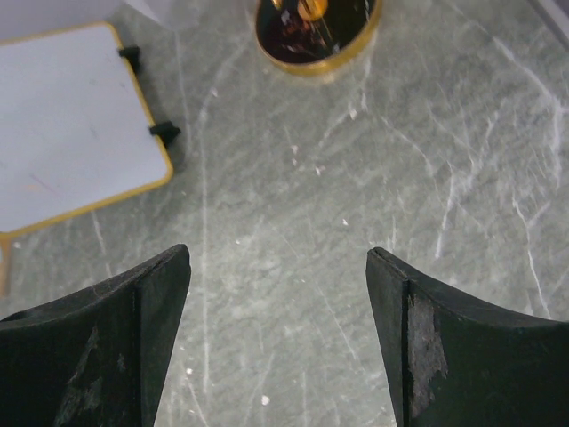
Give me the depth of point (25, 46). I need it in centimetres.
49.3 centimetres
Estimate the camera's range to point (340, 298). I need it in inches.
14.7 inches
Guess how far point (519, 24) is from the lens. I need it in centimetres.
34.1 centimetres
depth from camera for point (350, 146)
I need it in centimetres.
39.0 centimetres
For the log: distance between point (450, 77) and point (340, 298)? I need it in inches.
10.1 inches
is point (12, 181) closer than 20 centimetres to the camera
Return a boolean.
false
